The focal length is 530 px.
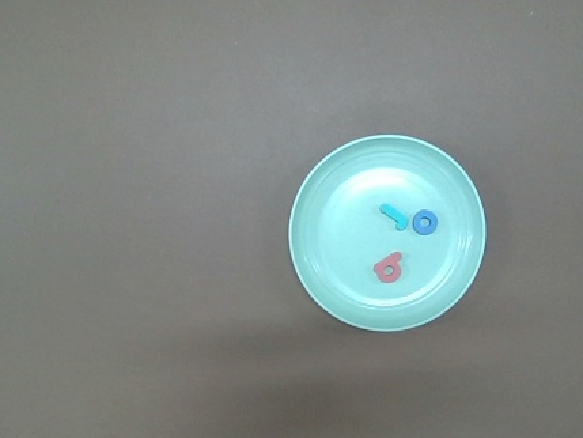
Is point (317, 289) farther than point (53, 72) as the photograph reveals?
No

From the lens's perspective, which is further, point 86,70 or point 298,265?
point 86,70

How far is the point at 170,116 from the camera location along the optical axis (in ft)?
1.843

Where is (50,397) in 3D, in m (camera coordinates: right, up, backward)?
(-0.268, -0.199, -0.581)

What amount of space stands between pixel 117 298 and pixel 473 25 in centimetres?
46.7

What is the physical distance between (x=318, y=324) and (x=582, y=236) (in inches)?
11.46

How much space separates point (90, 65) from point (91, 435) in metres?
0.400

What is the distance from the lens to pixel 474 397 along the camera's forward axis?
0.547 meters

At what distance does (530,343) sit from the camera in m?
0.541

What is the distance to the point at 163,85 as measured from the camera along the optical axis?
561 mm

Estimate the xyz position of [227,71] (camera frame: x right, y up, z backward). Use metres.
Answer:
(-0.065, 0.150, -0.556)

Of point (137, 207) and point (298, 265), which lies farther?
point (137, 207)

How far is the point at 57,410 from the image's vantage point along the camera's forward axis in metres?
0.581

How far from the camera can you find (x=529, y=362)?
1.777 feet

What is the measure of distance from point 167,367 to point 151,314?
6.1 cm

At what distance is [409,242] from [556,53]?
0.241 meters

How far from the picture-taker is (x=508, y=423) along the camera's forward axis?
54.4 centimetres

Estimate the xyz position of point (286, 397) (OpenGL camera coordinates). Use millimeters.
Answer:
(-6, -195, -561)

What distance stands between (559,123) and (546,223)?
10.3cm

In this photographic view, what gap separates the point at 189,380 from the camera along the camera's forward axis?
56.9 centimetres

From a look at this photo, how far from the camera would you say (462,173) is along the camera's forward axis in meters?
0.512
